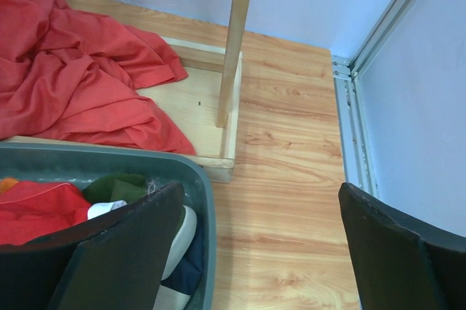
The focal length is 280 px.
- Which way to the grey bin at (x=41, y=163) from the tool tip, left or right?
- Left
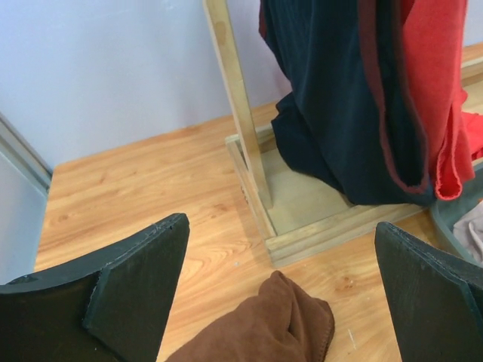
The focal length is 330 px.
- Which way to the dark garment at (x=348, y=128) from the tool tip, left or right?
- Right
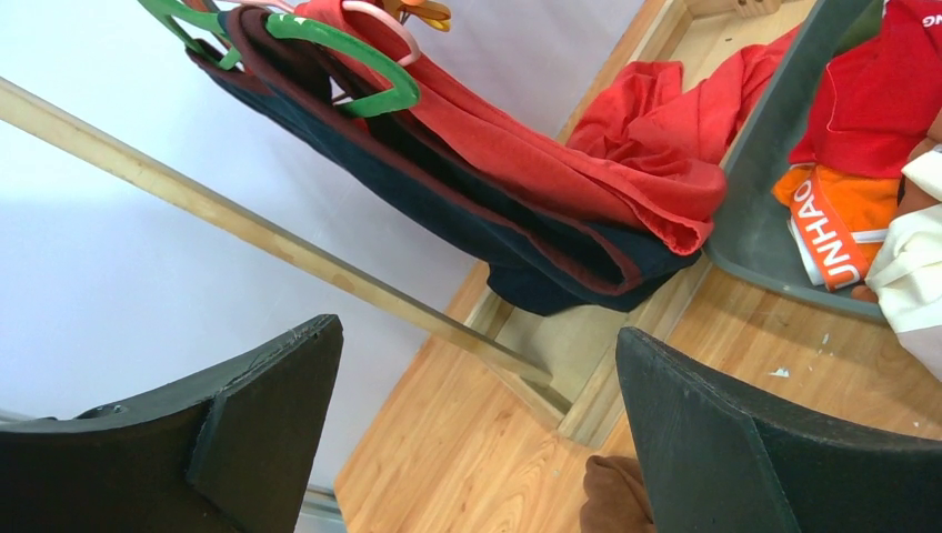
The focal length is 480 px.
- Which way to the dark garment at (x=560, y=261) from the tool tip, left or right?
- Right
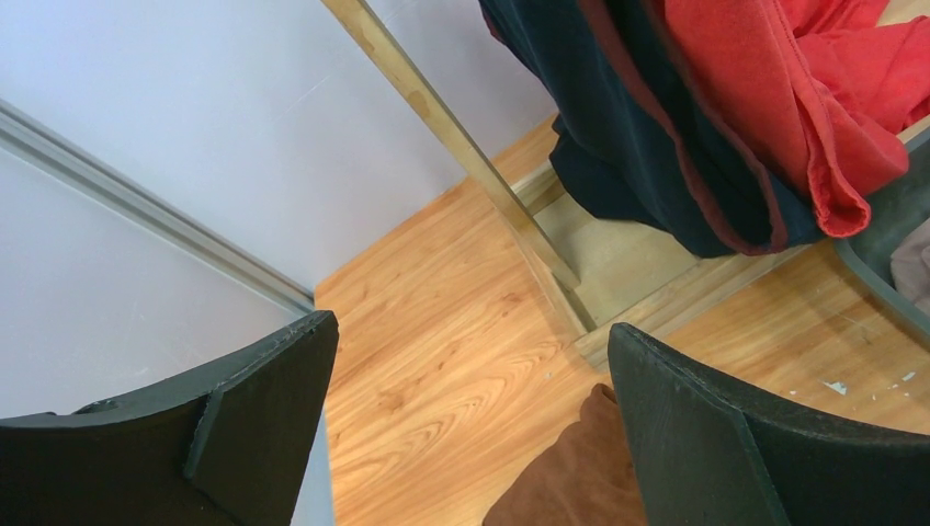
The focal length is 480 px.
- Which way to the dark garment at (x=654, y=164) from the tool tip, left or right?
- Right
